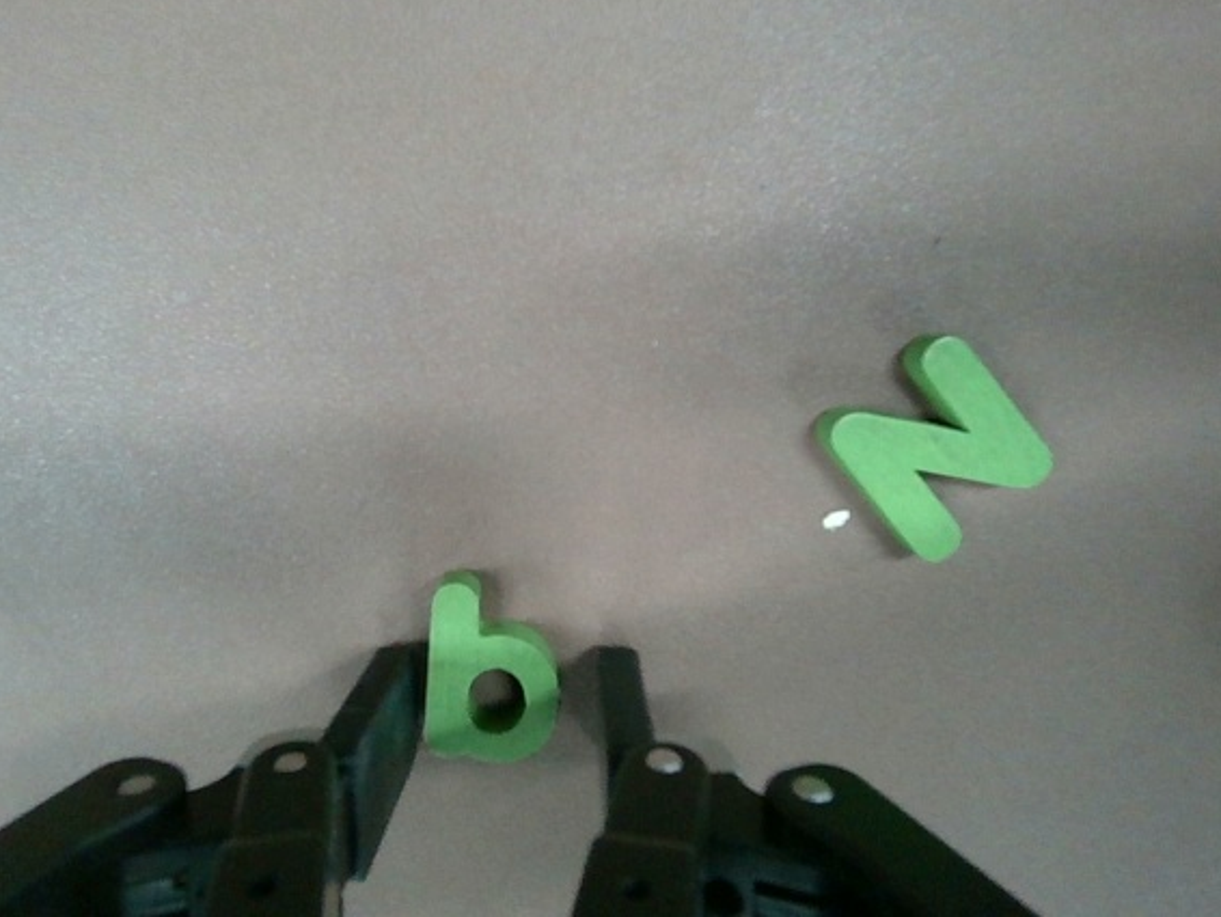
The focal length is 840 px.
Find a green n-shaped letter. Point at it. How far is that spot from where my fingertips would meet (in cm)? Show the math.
Where the fingertips would meet: at (502, 724), depth ≈ 16.4 cm
Green n-shaped letter: at (991, 447), depth ≈ 14.5 cm
Ahead = object depth - fingertip depth = 14.5 - 16.4 = -1.9 cm
Right of the fingertips ≈ 8.7 cm
Down from the fingertips ≈ -5.5 cm
Total distance = √(ahead² + right² + down²) = √((-1.9)² + 8.7² + (-5.5)²) = 10.5 cm
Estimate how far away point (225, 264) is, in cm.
14.8
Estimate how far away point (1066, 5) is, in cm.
14.5
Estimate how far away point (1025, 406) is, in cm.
15.2
